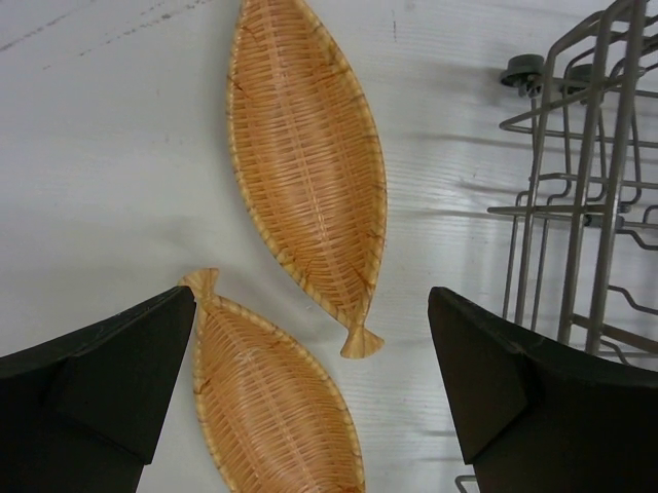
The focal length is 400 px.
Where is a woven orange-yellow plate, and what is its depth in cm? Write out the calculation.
Pixel: (304, 146)
Endpoints: (241, 192), (383, 161)
Span in pixels = sqrt((383 - 241)^2 + (192 - 161)^2) = 145 px
Actual span ≈ 10.4 cm
Depth = focal length * actual span / span in pixels = 400 * 10.4 / 145 = 28.7 cm
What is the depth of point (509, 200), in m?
0.34
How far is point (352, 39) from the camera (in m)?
0.32
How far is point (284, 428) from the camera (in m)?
0.33
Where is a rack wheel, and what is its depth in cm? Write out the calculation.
Pixel: (524, 71)
Endpoints: (518, 92), (523, 55)
Span in pixels = sqrt((523 - 518)^2 + (92 - 55)^2) = 37 px
Actual span ≈ 2.7 cm
Depth = focal length * actual span / span in pixels = 400 * 2.7 / 37 = 29.2 cm
